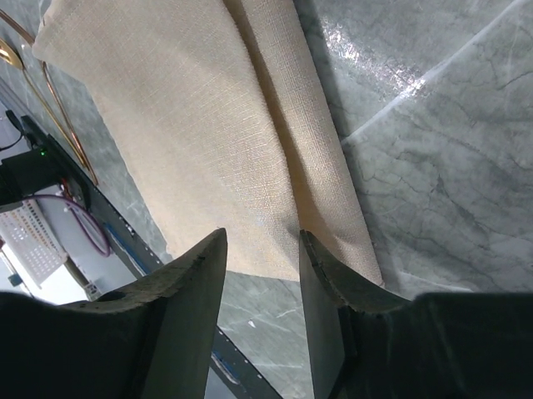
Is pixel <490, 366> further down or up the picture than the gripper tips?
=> down
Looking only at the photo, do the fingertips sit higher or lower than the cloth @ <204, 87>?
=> lower
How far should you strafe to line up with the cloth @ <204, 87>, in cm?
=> 3.2 left
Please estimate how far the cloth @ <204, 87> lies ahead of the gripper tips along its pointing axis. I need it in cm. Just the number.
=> 7.5
